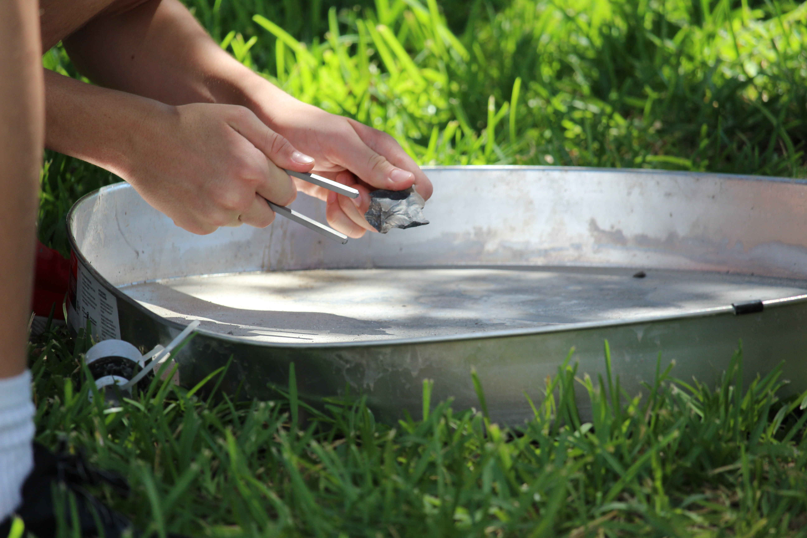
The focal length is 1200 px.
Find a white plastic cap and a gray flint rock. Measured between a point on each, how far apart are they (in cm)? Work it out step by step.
White plastic cap: pixel (113, 351), depth ≈ 104.8 cm
Gray flint rock: pixel (395, 210), depth ≈ 118.6 cm
Gap across the image ≈ 27.7 cm
Depth gap = 118.6 - 104.8 = 13.8 cm
Straight-line distance = √(gap across the image² + depth gap²) = √(27.7² + 13.8²) = 30.9 cm
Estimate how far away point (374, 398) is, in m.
1.02
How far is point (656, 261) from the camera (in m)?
1.47
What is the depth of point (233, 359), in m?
1.02
